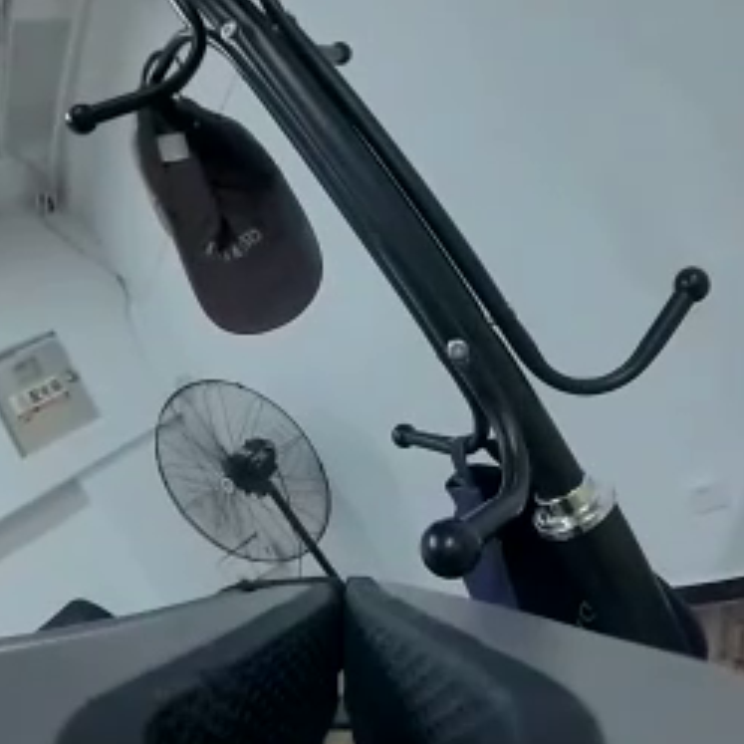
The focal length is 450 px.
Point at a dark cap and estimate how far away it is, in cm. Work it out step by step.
Location: (219, 234)
Endpoints: (171, 237), (285, 186)
Size in the image = √((285 - 171)² + (237 - 186)²) = 125 px
Physical size ≈ 13.4 cm
Depth = focal length × physical size / size in the image = 450 × 13.4 / 125 = 48.2 cm
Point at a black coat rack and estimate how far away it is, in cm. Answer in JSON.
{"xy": [360, 183], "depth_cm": 26.2}
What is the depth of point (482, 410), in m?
0.26
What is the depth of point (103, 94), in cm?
188.6
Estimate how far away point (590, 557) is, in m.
0.26
